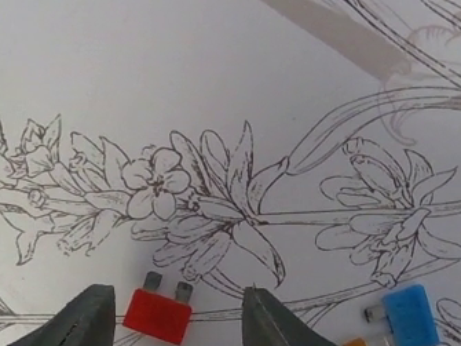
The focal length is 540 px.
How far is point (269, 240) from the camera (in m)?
0.167
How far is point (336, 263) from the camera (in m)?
0.167
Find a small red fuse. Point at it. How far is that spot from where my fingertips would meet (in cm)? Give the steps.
Where the fingertips would meet: at (165, 300), depth: about 14.9 cm
Small red fuse: at (156, 314), depth: about 16.5 cm
Ahead = object depth - fingertip depth = 16.5 - 14.9 = 1.6 cm
Right of the fingertips: about -0.3 cm
Down from the fingertips: about 0.6 cm
Total distance = sqrt(ahead^2 + right^2 + down^2) = sqrt(1.6^2 + (-0.3)^2 + 0.6^2) = 1.7 cm
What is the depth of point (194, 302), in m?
0.168
